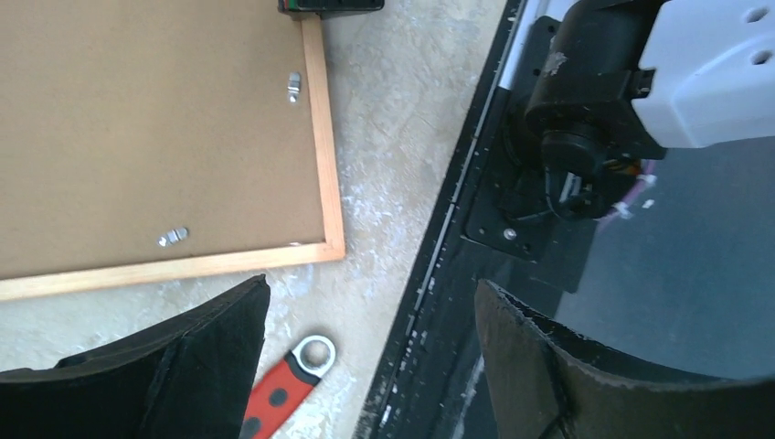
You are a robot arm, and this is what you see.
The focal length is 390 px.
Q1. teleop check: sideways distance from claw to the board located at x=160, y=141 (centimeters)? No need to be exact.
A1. Close to 16cm to the left.

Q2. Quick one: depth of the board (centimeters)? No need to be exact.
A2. Around 29cm.

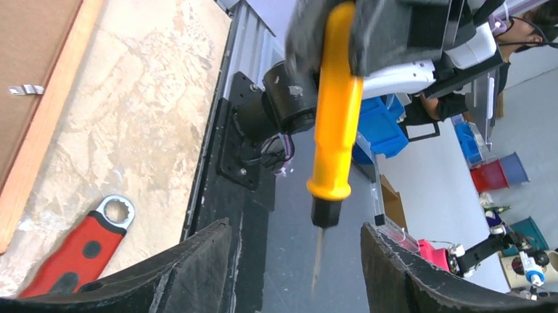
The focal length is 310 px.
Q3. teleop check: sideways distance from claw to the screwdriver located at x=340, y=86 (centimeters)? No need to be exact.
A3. Close to 2cm to the right.

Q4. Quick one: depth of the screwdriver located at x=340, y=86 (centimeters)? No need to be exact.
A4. Around 11cm.

